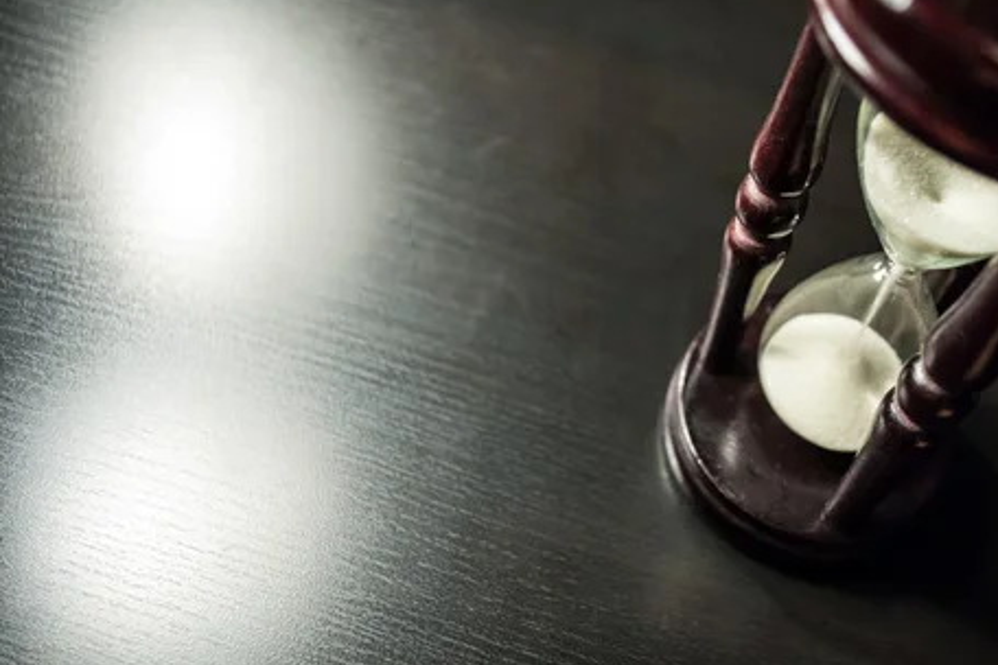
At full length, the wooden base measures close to 7.1 cm.
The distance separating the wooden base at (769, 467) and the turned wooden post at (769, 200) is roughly 8.1 cm.
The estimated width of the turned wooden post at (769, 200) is 1.7 cm.
